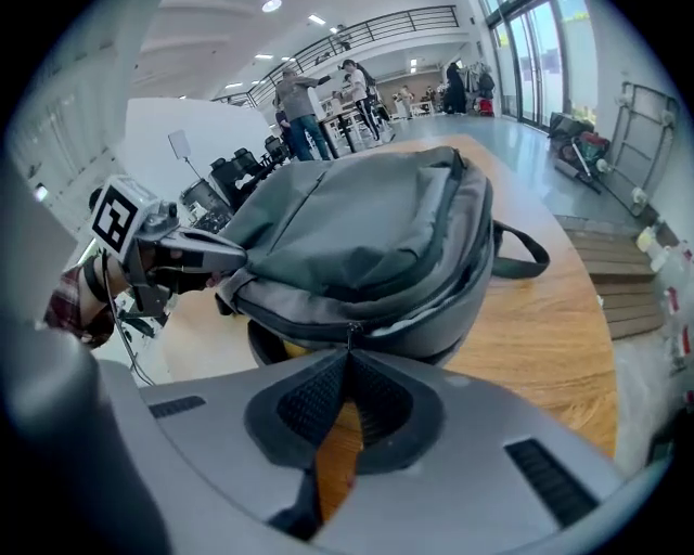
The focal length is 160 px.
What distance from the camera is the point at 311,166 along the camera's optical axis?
0.283 m

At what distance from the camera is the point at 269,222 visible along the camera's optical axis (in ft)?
0.862

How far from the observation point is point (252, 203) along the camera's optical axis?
0.881 feet

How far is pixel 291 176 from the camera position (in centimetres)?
28.1

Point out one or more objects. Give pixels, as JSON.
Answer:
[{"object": "table", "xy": [542, 337]}]

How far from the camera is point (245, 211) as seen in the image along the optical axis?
0.263 m

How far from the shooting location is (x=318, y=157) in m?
2.486

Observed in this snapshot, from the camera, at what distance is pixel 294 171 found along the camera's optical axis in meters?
0.282

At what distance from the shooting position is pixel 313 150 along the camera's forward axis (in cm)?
237.6

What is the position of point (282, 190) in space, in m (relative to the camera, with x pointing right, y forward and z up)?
(-0.129, 0.276, 0.154)
